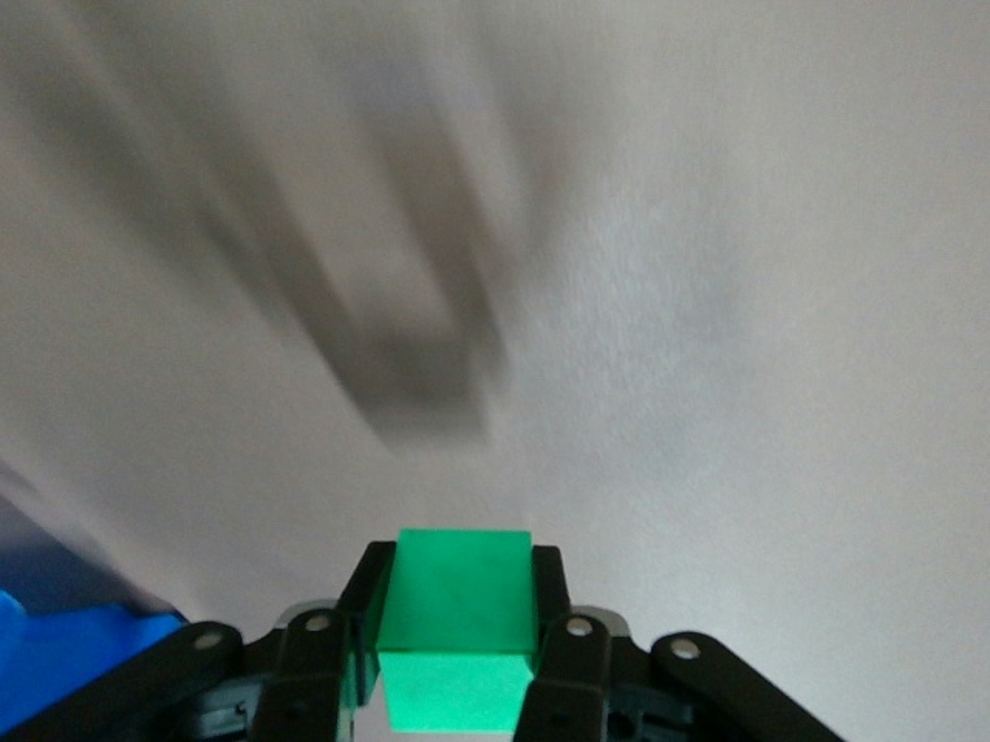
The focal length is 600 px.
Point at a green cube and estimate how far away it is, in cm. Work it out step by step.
Pixel: (458, 622)
Endpoints: (381, 631), (535, 631)
Size in the image = 535 − 381 = 154 px
Actual size ≈ 3.3 cm
Depth = focal length × actual size / size in the image = 600 × 3.3 / 154 = 12.9 cm
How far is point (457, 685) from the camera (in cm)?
12.7
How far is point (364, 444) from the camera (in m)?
0.189
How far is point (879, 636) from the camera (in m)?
0.256
